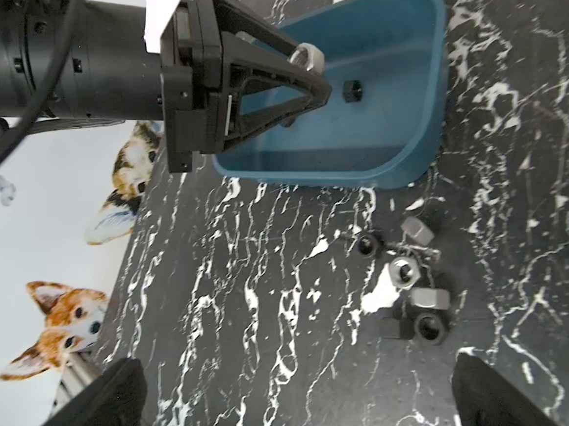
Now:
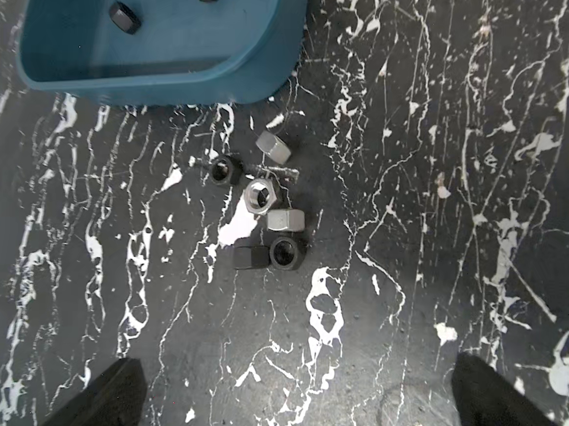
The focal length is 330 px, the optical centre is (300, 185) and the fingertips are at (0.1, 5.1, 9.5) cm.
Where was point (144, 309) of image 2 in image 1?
[293, 359]
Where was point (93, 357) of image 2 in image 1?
[248, 394]
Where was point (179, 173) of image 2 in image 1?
[326, 243]
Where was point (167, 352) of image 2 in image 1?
[313, 403]
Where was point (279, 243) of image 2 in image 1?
[423, 318]
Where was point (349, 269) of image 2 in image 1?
[496, 353]
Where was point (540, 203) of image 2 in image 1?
out of view
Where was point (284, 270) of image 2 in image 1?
[428, 344]
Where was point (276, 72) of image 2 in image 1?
[420, 165]
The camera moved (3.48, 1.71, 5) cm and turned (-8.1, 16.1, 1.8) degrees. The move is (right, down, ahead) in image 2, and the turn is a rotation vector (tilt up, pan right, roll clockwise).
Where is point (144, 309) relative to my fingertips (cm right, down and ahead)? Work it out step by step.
Same point in image 1: (293, 359)
Lens distortion: small
With the camera's turn undone = (293, 359) rotated by (8.1, -16.1, -1.8) degrees = (205, 311)
Shift in x = 205 − 144 = 61 px
Pixels from centre = 205 − 300 = -95 px
Depth = (focal length × move right − pixels from centre × move ahead) ÷ shift = (330 × 3.48 − (-95) × 5) ÷ 61 = (1148.4 − (-475)) ÷ 61 = 1623.4 ÷ 61 = 26.6 cm
Right of the camera ≈ -12.5 cm
Down from the camera ≈ 9.3 cm
Offset = (right, down, depth) − fingertips = (-12.5, 9.3, 26.6) − (0.1, 5.1, 9.5) = (-12.6, 4.2, 17.1) cm
If I closed now, would that point be between the fingertips? no
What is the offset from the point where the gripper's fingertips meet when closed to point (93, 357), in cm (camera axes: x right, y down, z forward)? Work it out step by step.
Same point in image 1: (248, 394)
Lens distortion: small
With the camera's turn undone = (248, 394) rotated by (8.1, -16.1, -1.8) degrees = (160, 350)
Shift in x = 160 − 93 = 67 px
Pixels from centre = 160 − 300 = -140 px
Depth = (focal length × move right − pixels from centre × move ahead) ÷ shift = (330 × 3.48 − (-140) × 5) ÷ 67 = (1148.4 − (-700)) ÷ 67 = 1848.4 ÷ 67 = 27.6 cm
Right of the camera ≈ -17.3 cm
Down from the camera ≈ 13.4 cm
Offset = (right, down, depth) − fingertips = (-17.3, 13.4, 27.6) − (0.1, 5.1, 9.5) = (-17.4, 8.3, 18.1) cm
If I closed now, would that point be between the fingertips? no
